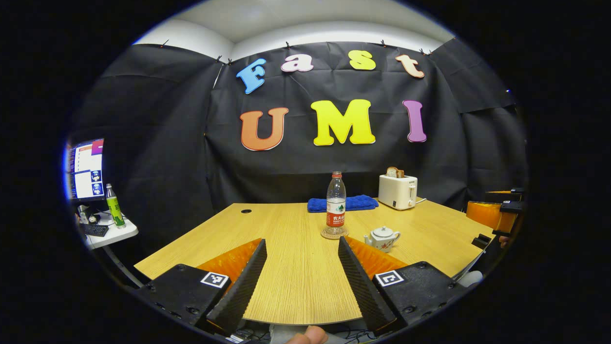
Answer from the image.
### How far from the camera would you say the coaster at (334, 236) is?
Its depth is about 42.2 centimeters.

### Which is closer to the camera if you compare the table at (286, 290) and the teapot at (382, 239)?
The closer one is the table.

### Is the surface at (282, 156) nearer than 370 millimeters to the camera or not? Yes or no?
no

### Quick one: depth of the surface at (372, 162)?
It's about 76.7 centimeters away.

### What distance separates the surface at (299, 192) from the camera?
About 82.8 centimeters.

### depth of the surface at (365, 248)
It's about 11.6 centimeters away.

